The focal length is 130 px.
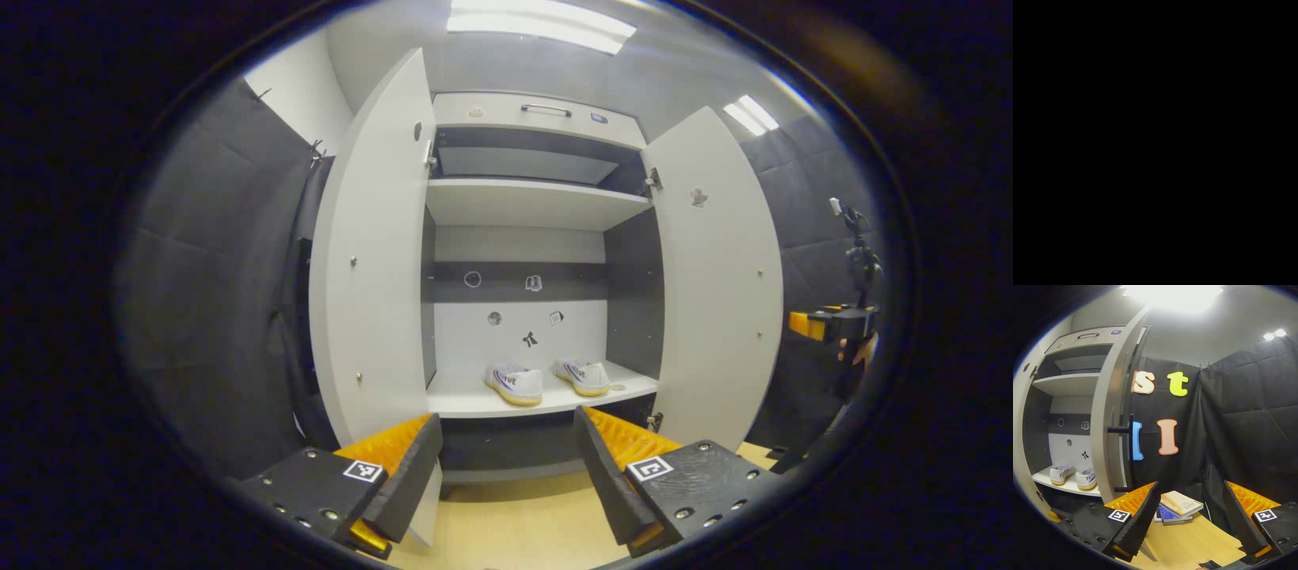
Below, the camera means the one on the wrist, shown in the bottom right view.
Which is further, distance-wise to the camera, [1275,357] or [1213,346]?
[1213,346]

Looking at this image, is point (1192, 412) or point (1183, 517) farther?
point (1192, 412)

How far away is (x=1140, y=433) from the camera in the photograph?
100.5 centimetres

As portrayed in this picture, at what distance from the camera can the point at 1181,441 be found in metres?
1.055

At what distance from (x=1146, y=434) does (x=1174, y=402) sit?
0.392 meters

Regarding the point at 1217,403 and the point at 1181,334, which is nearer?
the point at 1217,403

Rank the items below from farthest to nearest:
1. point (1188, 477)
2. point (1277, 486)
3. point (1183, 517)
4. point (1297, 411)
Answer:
point (1188, 477) > point (1183, 517) > point (1277, 486) > point (1297, 411)

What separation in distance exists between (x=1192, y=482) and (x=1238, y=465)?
20.58 inches

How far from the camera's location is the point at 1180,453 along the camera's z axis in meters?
1.047

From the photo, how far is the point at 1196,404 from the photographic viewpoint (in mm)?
1082

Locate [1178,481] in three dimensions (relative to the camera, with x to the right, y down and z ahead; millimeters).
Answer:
(184, 553, 1026)

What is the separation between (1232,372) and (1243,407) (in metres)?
0.310

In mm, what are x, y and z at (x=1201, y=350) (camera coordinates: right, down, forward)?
(441, -1013, 1119)

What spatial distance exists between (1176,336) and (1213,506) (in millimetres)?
2033

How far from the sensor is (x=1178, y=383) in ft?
3.579

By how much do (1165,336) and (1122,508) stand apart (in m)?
1.616

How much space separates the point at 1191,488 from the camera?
0.975 metres

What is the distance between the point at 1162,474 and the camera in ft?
3.298

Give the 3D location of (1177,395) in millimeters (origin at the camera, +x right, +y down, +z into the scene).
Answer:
(180, -325, 1081)

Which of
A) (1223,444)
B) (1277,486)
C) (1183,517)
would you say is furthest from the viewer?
(1223,444)

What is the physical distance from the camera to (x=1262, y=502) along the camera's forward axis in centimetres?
5.9

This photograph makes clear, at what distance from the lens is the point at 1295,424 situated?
0.273 meters

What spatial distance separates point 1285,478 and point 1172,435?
882mm
